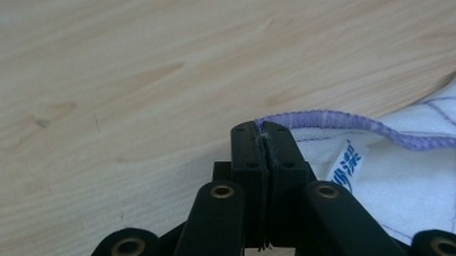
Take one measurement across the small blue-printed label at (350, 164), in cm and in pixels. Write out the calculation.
Physical span: about 1.1 cm
Edges: (338, 159), (359, 169)
Apparent span = sqrt((359 - 338)^2 + (169 - 159)^2) = 23 px
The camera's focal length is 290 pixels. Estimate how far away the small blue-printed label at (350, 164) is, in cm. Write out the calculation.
Depth = focal length * physical span / apparent span = 290 * 1.1 / 23 = 13.9 cm
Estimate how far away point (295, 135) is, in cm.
15.9
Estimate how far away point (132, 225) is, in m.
0.14
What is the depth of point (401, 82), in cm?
17.1
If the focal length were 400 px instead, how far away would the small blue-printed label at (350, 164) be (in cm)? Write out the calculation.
Depth = focal length * physical span / apparent span = 400 * 1.1 / 23 = 19.1 cm
